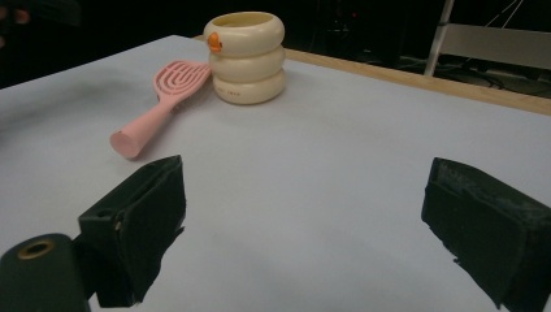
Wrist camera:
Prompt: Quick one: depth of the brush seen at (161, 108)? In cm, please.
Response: 33.7 centimeters

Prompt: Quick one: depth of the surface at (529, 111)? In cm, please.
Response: 34.9 centimeters

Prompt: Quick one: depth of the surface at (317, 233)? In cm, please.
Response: 21.6 centimeters

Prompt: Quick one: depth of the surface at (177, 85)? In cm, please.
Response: 37.3 centimeters

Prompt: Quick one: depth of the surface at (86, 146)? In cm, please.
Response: 32.6 centimeters

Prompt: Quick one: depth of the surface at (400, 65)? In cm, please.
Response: 171.8 centimeters

